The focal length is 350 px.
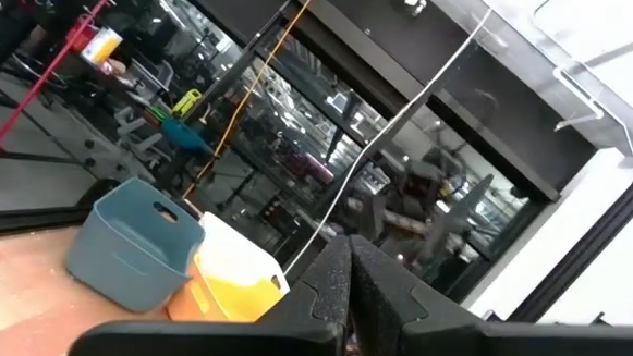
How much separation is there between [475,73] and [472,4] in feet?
2.115

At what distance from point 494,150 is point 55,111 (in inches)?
163.17

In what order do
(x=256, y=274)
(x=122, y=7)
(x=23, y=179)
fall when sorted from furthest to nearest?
(x=122, y=7), (x=23, y=179), (x=256, y=274)

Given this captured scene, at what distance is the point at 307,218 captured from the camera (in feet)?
4.450

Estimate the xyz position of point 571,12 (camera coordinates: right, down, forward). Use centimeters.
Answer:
(183.0, -118.8, 256.3)

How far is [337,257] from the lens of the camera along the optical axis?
3.43 inches

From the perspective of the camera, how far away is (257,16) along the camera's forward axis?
3.456 m

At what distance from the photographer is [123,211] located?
550 millimetres

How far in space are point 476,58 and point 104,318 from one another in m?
3.799

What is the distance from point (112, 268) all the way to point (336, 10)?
3526 mm

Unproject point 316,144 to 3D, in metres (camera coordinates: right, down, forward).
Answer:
(-0.001, -0.332, 3.522)

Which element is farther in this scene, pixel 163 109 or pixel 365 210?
pixel 163 109

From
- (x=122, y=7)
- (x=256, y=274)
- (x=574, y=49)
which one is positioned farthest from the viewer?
(x=122, y=7)

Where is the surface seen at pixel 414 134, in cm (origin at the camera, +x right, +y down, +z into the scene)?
(99.5, -44.1, 361.1)

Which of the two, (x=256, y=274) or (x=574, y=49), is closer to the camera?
(x=256, y=274)

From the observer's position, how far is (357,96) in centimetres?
352.9

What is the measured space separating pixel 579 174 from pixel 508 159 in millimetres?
731

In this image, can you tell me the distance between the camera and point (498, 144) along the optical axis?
3.470m

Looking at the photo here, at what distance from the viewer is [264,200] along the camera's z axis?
356.0cm

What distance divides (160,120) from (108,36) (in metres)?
0.598

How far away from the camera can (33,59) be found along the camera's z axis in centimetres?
292.5

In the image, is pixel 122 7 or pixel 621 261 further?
pixel 122 7

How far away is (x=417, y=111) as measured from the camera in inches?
141.62
